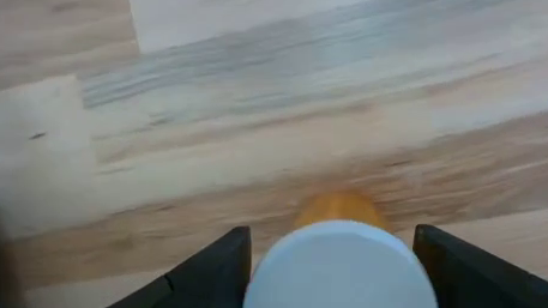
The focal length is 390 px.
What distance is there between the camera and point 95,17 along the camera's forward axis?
16.2cm

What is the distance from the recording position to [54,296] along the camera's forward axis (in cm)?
17.4

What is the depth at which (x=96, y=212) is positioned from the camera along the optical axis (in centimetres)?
16.8

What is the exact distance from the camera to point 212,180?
0.16 m

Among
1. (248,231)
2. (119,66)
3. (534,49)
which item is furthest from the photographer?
(119,66)

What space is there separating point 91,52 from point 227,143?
6.6 centimetres

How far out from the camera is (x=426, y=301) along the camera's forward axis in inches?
3.16

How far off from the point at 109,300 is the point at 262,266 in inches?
4.58

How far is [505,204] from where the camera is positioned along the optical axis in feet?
0.46

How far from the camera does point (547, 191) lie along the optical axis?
0.448 feet

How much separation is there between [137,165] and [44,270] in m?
0.07

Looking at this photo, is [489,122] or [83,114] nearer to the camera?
[489,122]

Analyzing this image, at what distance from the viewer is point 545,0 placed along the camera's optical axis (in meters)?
0.13

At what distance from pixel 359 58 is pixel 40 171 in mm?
141

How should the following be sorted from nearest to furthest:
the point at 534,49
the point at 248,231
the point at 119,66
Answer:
the point at 248,231 → the point at 534,49 → the point at 119,66

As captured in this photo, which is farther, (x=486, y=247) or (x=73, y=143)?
(x=73, y=143)

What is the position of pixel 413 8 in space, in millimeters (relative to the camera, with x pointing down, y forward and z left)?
(-53, 141, -51)

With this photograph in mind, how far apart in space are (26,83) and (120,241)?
3.01 inches

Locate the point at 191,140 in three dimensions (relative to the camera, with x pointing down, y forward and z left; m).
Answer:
(-0.005, 0.158, 0.033)

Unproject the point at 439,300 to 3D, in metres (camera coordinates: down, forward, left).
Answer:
(0.034, 0.086, -0.038)

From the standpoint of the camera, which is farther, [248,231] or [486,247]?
[486,247]

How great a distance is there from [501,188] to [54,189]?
0.18 metres

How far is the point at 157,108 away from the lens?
0.16 meters
